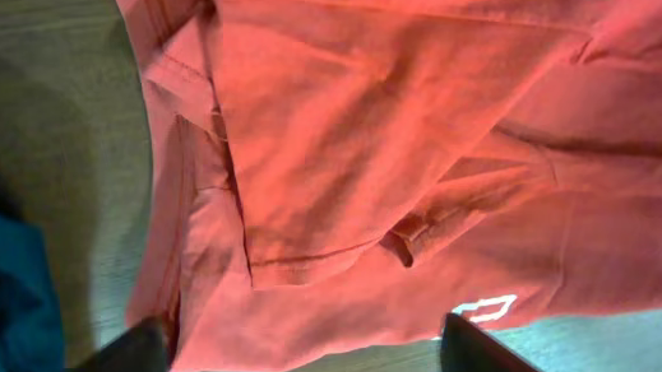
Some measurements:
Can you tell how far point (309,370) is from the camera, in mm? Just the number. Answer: 262
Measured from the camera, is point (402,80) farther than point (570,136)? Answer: no
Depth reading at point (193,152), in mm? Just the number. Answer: 213
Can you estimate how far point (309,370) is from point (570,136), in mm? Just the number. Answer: 215
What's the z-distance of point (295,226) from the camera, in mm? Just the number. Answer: 223
